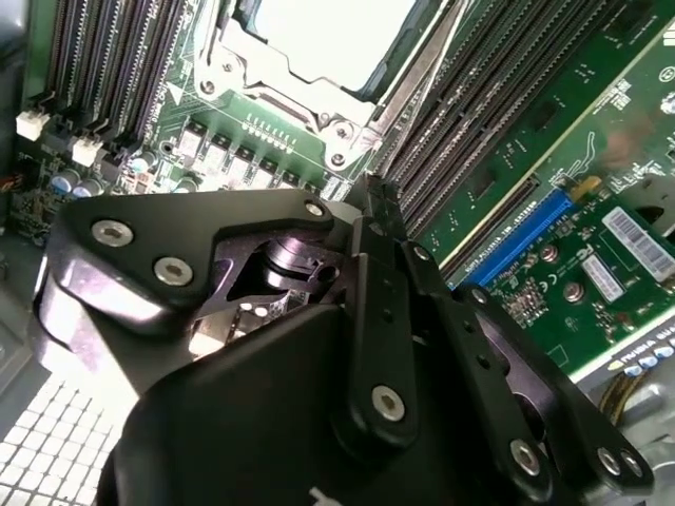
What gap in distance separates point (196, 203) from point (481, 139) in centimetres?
11.4

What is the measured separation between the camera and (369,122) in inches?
6.27

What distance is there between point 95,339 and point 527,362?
3.86 inches

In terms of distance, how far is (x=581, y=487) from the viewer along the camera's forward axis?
8.2cm

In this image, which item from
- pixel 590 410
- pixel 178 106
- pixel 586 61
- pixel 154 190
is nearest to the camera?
pixel 590 410

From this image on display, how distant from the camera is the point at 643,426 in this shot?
225 millimetres

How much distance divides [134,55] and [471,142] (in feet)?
0.42

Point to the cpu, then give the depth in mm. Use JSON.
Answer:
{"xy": [332, 32], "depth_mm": 137}

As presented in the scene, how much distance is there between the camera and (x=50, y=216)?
19.3 cm

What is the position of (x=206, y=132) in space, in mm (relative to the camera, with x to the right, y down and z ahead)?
(-50, -47, 163)

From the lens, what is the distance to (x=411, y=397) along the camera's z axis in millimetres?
72

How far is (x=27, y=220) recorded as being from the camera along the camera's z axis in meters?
0.20

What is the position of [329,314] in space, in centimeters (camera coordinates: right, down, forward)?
(-0.1, 1.4, 9.0)

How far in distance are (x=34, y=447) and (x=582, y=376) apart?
0.619 ft

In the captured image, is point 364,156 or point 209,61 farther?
point 364,156

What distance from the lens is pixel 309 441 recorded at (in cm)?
6.3

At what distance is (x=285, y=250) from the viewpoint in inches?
4.37

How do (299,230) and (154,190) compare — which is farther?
(154,190)
